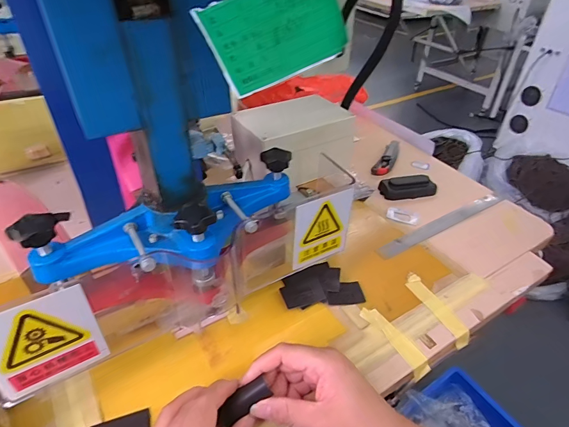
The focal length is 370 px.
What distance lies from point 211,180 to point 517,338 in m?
1.404

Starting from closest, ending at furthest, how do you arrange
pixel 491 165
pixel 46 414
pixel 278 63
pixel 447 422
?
pixel 278 63, pixel 46 414, pixel 447 422, pixel 491 165

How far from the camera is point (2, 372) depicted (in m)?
0.312

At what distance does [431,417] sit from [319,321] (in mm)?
703

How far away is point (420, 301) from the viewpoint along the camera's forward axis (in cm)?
50.6

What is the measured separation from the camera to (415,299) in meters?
0.510

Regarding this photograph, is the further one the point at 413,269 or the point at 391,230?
the point at 391,230

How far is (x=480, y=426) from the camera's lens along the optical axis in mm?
989

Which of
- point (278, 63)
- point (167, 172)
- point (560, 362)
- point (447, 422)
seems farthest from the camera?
point (560, 362)

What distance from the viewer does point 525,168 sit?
186.7 centimetres

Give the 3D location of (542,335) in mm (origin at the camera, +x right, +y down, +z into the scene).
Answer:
(1007, 475, 1392)

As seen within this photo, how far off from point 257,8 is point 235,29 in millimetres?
21

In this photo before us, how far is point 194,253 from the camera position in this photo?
13.96 inches

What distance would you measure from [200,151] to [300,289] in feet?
0.718

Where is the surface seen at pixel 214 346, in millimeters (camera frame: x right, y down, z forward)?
(-81, 157, 443)

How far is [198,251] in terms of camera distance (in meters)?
0.356

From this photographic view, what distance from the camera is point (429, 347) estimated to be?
0.454 m

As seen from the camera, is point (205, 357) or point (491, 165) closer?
point (205, 357)

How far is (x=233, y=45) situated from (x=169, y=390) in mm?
346

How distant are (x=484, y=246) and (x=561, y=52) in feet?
6.068

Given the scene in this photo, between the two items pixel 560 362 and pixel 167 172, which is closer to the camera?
pixel 167 172

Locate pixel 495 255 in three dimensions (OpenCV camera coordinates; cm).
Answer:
(34.8, 6.9, 59.3)

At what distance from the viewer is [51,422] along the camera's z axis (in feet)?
1.250
